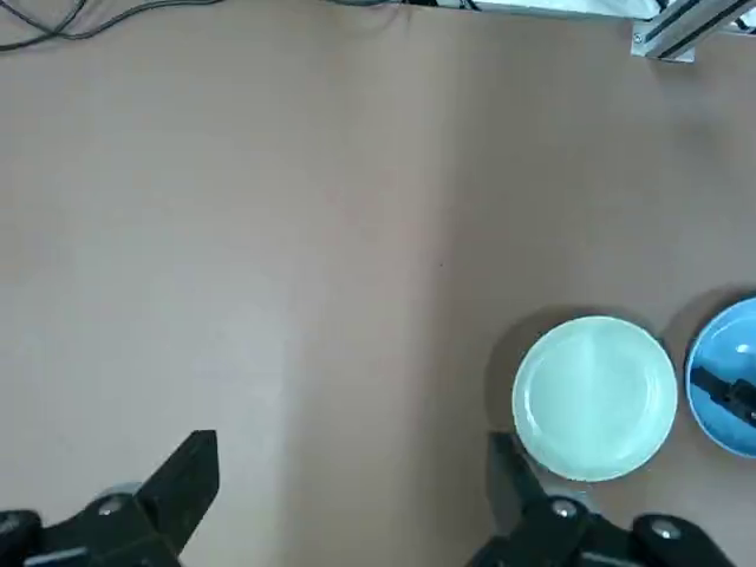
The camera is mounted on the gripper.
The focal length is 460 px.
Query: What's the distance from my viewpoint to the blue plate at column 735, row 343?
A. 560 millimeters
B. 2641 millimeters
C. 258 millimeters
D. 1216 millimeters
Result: A. 560 millimeters
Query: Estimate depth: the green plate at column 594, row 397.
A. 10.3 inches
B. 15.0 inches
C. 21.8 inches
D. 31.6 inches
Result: C. 21.8 inches
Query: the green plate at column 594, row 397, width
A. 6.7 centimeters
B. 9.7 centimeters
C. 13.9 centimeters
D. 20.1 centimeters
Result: D. 20.1 centimeters
